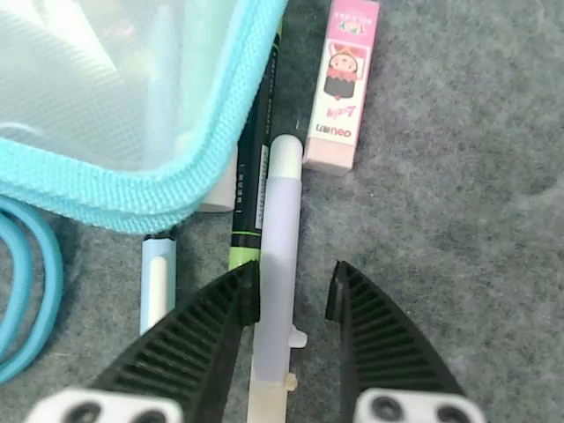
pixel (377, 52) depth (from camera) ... 14.6 centimetres
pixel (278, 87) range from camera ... 14.2 centimetres
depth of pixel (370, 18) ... 13.3 centimetres
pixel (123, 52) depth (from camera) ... 13.5 centimetres
